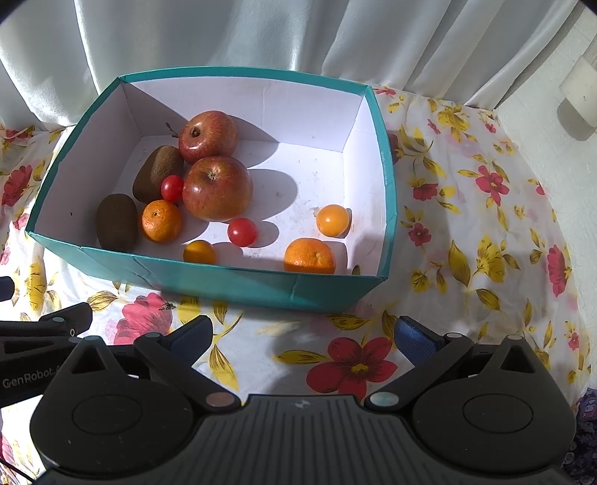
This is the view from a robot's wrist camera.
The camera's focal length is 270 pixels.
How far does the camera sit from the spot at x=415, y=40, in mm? Close to 298 millimeters.
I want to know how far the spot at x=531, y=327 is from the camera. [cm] Estimated at 27.7 centimeters.
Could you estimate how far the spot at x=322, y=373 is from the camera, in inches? Approximately 9.3 inches.
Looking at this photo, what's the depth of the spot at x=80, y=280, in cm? That's 23.6 centimeters.
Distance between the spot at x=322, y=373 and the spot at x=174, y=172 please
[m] 0.253 meters or so.
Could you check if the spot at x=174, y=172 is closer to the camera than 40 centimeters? Yes
